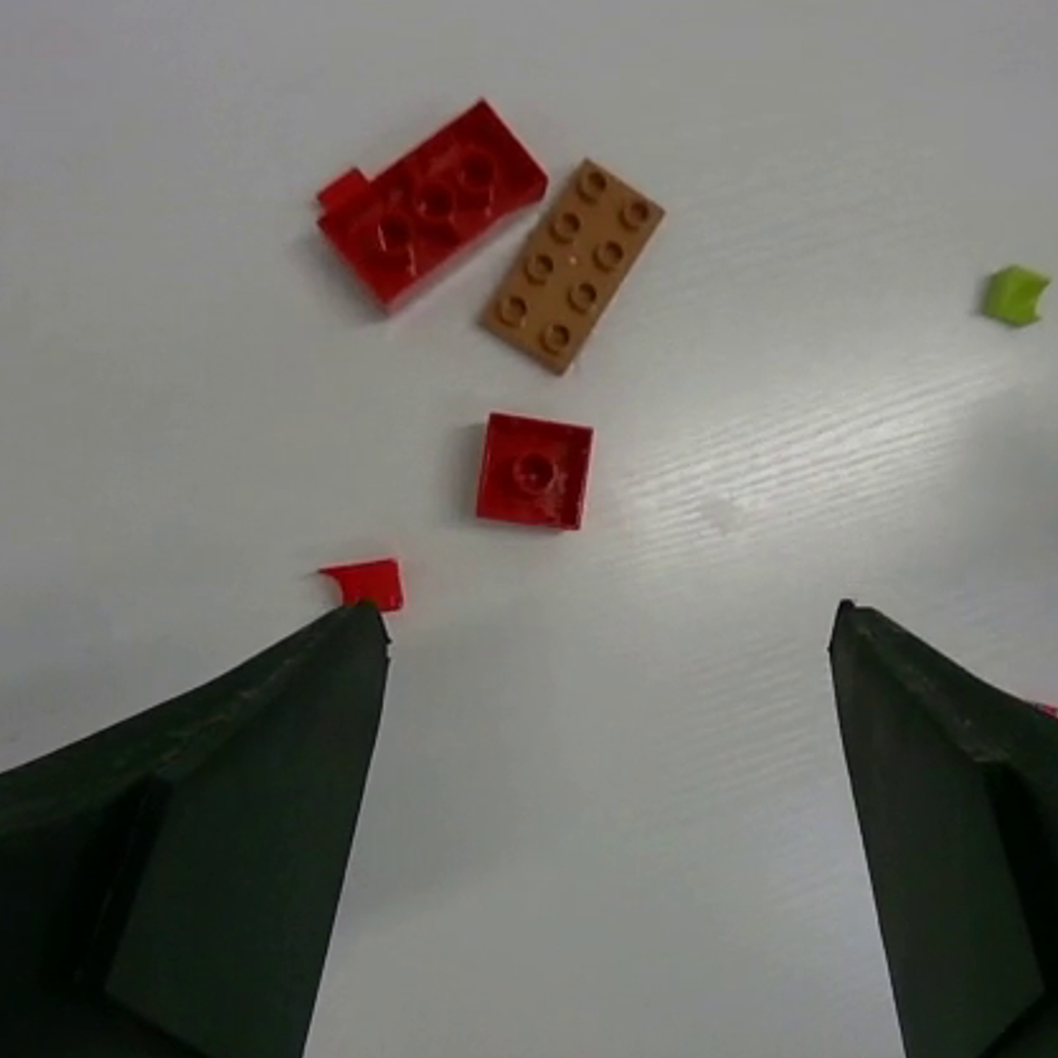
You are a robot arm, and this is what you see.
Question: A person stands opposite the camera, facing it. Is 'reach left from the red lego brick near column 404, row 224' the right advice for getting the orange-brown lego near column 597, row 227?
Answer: yes

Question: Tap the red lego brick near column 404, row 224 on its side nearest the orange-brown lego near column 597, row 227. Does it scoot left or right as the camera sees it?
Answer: left

